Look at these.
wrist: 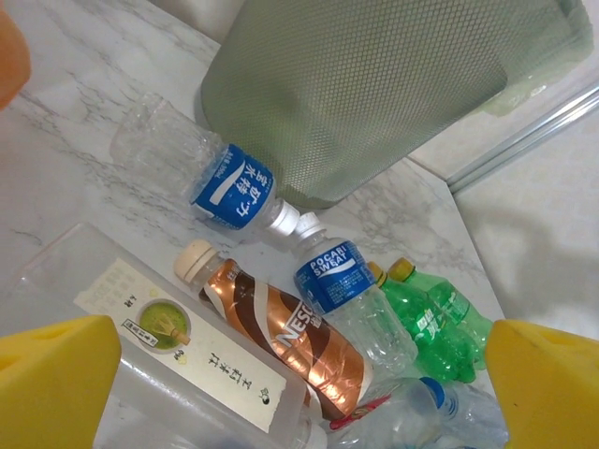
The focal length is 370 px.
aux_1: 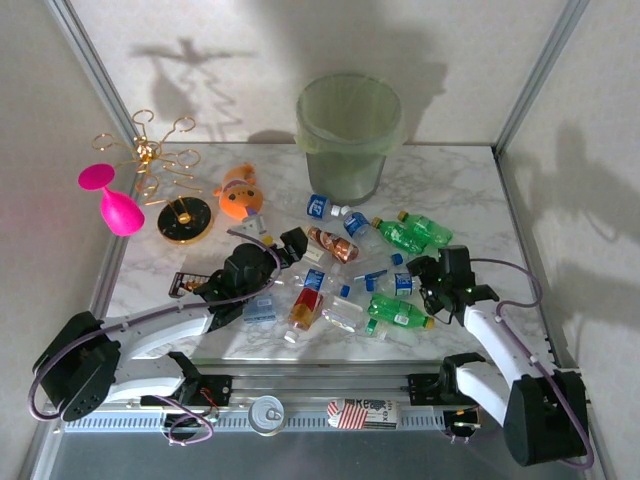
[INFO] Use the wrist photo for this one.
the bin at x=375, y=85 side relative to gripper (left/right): right
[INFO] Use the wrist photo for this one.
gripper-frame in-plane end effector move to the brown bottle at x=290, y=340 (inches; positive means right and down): -0.3, +4.7
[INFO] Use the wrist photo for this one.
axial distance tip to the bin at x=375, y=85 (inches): 8.7
